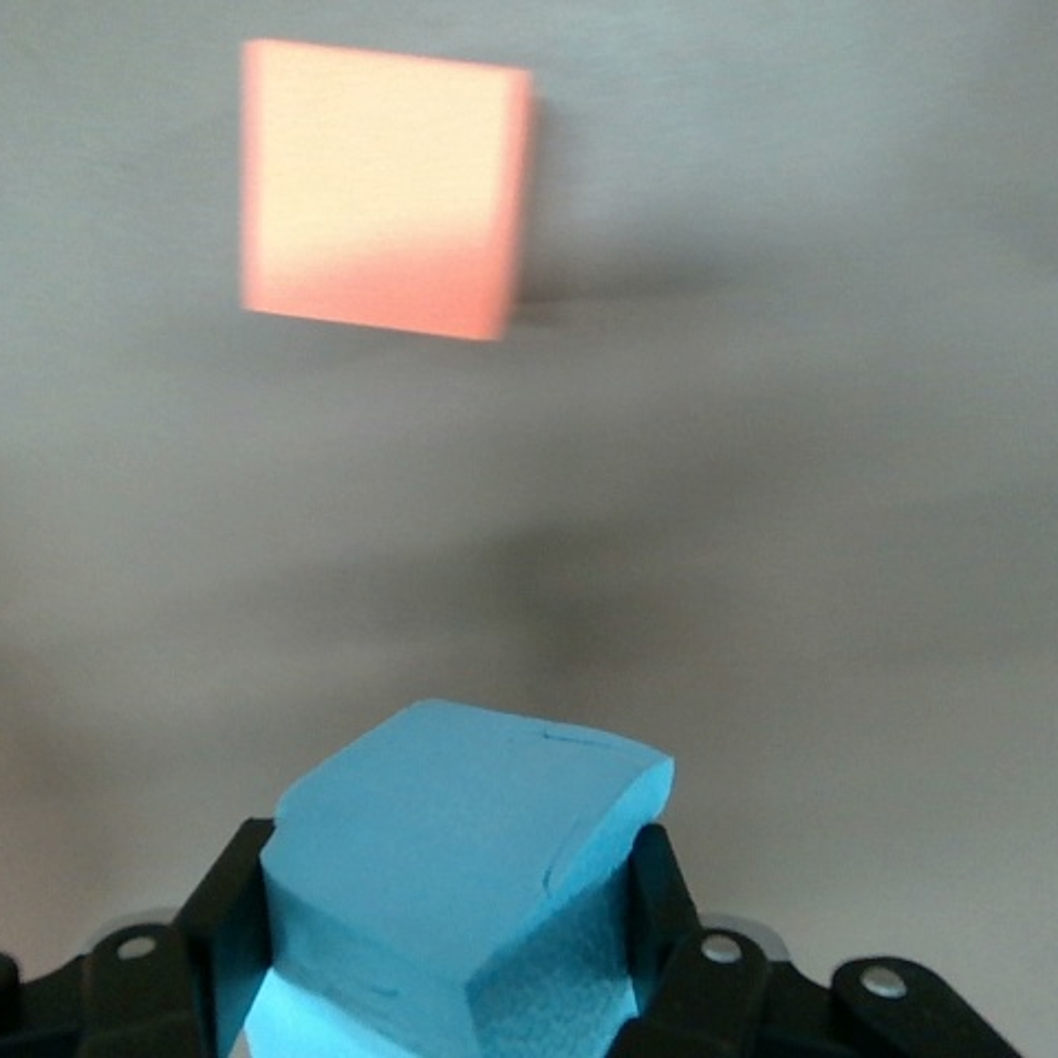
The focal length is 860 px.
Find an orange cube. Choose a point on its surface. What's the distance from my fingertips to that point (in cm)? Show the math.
Where the fingertips would meet: pixel (453, 861), depth ≈ 16.4 cm
Orange cube: pixel (382, 190), depth ≈ 20.1 cm
Ahead = object depth - fingertip depth = 20.1 - 16.4 = 3.7 cm
Right of the fingertips ≈ -1.9 cm
Down from the fingertips ≈ -14.4 cm
Distance = sqrt(ahead^2 + right^2 + down^2) = sqrt(3.7^2 + (-1.9)^2 + (-14.4)^2) = 15.0 cm
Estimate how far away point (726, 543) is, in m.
0.290
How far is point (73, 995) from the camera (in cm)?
10.4
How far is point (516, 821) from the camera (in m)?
0.134
